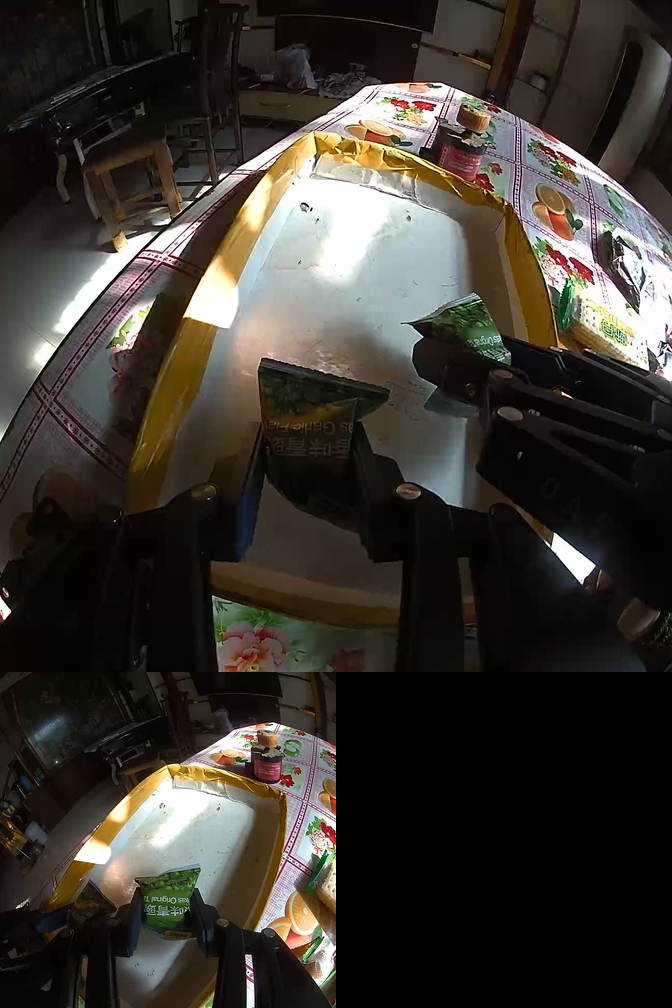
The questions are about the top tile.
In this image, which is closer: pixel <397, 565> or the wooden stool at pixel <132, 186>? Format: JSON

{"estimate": "pixel <397, 565>"}

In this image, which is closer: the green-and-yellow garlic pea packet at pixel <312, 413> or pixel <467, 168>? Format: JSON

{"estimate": "green-and-yellow garlic pea packet at pixel <312, 413>"}

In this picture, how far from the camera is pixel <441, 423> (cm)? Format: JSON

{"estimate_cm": 16.3}

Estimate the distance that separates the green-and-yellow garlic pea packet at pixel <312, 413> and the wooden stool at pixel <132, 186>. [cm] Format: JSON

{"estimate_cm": 175.3}

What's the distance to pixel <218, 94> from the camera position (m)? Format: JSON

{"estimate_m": 1.038}

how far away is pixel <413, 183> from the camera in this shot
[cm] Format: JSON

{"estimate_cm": 25.0}

